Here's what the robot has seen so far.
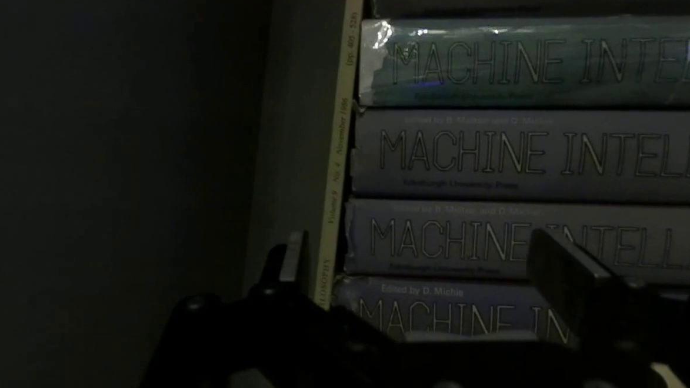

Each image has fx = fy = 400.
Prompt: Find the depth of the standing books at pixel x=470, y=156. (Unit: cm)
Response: 19.2 centimeters

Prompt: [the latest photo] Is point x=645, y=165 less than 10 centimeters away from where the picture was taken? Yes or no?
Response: No

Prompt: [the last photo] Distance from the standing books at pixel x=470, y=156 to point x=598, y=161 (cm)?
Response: 5.7 centimeters

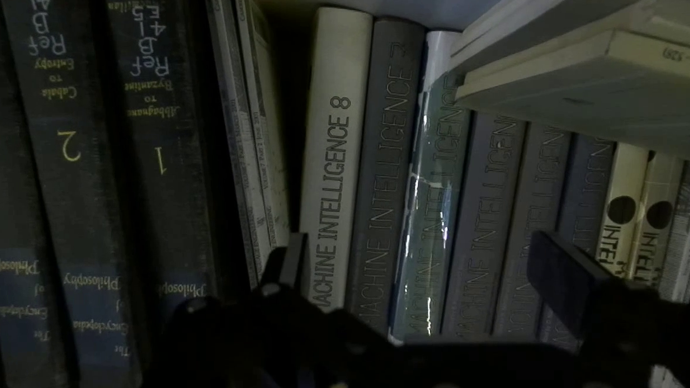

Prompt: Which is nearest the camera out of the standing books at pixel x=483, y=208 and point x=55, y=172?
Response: Point x=55, y=172

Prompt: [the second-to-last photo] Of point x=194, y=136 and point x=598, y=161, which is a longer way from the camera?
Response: Point x=194, y=136

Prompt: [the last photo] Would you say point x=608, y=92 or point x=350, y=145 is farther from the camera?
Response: Point x=350, y=145

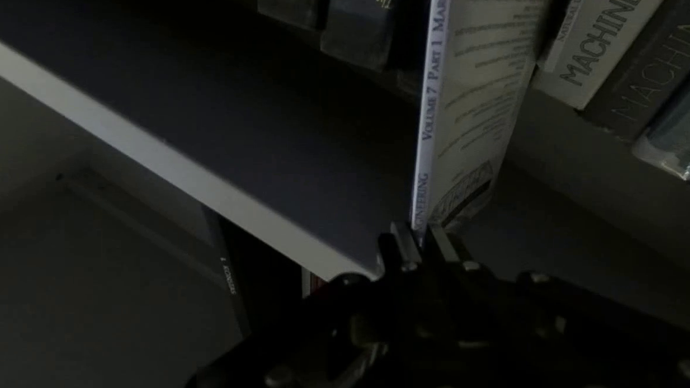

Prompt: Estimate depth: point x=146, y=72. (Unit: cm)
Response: 27.8 centimeters

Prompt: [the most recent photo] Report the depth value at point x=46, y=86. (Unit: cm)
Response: 24.5 centimeters

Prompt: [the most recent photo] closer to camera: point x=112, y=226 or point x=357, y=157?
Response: Point x=357, y=157

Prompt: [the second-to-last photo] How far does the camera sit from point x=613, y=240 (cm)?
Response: 33.3 centimeters

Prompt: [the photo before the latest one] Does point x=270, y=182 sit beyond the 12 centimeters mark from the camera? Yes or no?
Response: Yes

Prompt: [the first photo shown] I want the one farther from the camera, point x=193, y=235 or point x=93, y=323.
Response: Point x=193, y=235

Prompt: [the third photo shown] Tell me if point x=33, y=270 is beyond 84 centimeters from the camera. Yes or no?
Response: No

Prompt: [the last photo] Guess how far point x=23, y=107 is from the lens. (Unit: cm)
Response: 59.7 centimeters

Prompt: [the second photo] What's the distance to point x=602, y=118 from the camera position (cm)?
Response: 24.5 centimeters

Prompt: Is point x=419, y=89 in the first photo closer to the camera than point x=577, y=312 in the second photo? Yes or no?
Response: No

